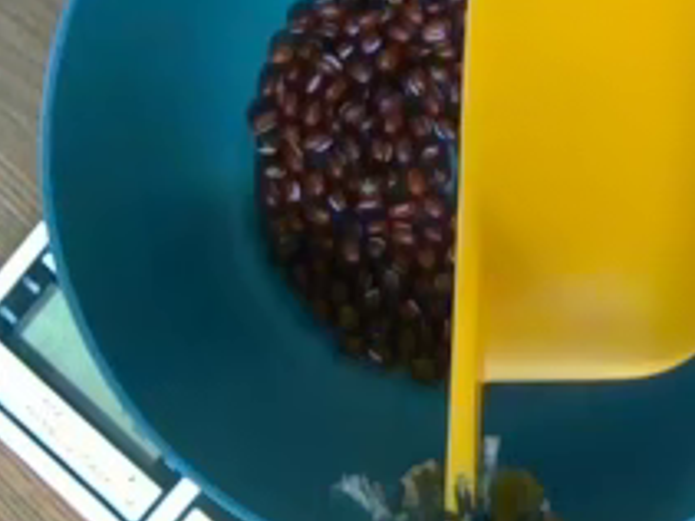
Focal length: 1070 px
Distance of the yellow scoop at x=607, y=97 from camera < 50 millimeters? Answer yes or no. no
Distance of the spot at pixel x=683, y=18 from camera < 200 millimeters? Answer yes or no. yes
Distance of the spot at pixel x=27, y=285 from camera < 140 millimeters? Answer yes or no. no
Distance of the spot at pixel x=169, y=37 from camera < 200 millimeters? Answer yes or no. no
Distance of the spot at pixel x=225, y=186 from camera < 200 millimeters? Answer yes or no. no
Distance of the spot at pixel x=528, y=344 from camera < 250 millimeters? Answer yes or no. yes
